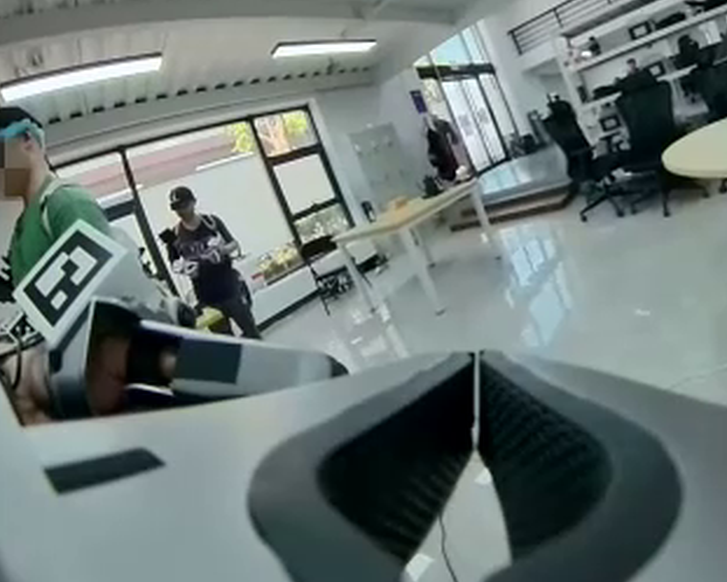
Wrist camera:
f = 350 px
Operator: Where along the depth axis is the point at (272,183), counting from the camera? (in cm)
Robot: around 475.4 cm
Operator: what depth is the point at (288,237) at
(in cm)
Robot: around 494.5 cm
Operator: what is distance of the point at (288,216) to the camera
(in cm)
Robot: around 488.9 cm
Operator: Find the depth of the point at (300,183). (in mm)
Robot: around 4954 mm
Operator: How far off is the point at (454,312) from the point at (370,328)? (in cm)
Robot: around 78.3 cm
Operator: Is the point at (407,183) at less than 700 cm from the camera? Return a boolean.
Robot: true
